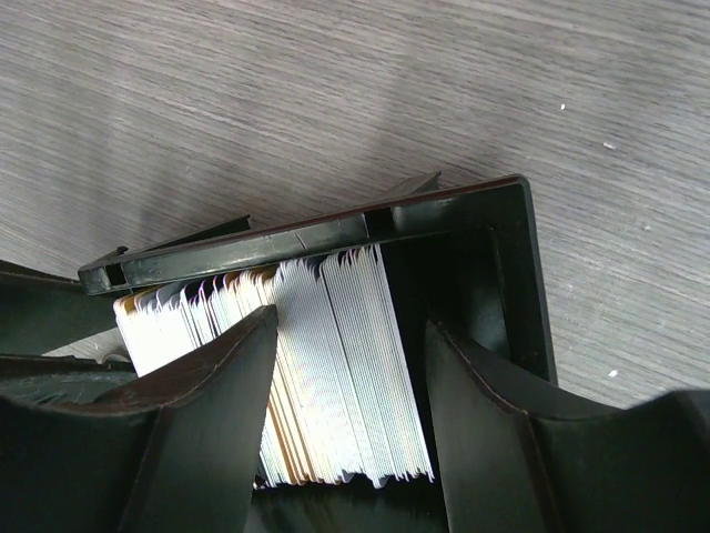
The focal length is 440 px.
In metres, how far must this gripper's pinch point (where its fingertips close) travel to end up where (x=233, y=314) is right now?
0.042

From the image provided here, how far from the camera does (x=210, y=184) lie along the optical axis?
207 mm

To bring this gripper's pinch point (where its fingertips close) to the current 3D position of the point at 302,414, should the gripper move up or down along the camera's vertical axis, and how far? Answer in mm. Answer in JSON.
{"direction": "down", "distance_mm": 37}

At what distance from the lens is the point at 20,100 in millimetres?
227

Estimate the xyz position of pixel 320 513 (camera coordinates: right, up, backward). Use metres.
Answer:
(-0.014, -0.091, -0.159)

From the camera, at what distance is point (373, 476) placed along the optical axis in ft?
0.522

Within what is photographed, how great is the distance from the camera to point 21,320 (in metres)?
0.195

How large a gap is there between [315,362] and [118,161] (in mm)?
154

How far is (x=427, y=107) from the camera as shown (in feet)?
0.552

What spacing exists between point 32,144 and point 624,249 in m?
0.291

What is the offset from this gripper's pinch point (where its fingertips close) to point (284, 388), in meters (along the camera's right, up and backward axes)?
(-0.023, -0.026, -0.008)

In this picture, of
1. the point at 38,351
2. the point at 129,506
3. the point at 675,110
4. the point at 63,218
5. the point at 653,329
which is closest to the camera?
the point at 129,506

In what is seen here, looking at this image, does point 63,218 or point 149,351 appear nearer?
point 149,351

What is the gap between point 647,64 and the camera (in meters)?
0.144

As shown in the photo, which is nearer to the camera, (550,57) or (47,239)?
(550,57)

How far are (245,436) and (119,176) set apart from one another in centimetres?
17.2

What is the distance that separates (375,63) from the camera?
16.9 centimetres

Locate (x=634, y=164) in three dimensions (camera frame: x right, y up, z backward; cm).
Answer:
(9.9, 3.6, -15.3)

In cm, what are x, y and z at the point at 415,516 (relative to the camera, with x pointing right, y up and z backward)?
(2.0, -8.6, -14.8)

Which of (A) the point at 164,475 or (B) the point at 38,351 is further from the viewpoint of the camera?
(B) the point at 38,351

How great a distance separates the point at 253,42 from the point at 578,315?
175 mm

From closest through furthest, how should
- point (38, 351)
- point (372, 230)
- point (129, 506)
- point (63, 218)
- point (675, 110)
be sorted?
point (129, 506)
point (372, 230)
point (675, 110)
point (38, 351)
point (63, 218)

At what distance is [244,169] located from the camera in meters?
0.199

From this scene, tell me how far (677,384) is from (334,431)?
13.7 cm

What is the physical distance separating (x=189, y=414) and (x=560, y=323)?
0.504 ft

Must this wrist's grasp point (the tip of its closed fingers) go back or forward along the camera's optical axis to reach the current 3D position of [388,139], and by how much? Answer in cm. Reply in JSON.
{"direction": "forward", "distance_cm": 2.7}

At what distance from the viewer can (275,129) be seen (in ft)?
0.621
